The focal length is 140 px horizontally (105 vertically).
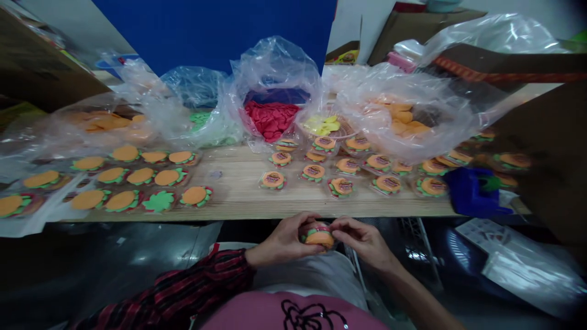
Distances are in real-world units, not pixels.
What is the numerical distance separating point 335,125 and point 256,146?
319mm

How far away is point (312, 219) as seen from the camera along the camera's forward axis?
0.29 meters

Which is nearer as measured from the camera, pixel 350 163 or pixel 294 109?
pixel 350 163

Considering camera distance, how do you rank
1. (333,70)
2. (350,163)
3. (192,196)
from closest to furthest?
(192,196), (350,163), (333,70)

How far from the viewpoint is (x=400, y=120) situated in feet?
1.67

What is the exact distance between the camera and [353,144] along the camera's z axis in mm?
401

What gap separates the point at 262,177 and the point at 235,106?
0.28 meters

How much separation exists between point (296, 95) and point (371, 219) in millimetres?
894

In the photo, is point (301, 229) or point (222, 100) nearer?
point (301, 229)

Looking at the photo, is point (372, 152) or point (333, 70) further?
point (333, 70)

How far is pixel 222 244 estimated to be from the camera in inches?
16.02

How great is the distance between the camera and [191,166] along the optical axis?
0.45 m

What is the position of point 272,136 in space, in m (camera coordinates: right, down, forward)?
(-0.050, -0.132, 0.501)

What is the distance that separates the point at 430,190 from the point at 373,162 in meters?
0.17

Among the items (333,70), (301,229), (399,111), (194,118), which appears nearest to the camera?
(301,229)

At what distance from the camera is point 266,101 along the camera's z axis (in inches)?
22.54

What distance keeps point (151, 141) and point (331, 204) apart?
2.067 feet

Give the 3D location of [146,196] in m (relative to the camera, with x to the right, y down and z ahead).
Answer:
(-0.370, 0.111, 0.378)

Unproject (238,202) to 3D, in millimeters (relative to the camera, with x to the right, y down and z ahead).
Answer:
(-129, 133, 381)

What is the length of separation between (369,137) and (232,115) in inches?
16.14

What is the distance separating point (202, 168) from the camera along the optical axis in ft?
1.47

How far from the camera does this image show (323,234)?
26.2 cm

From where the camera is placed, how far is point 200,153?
18.10 inches
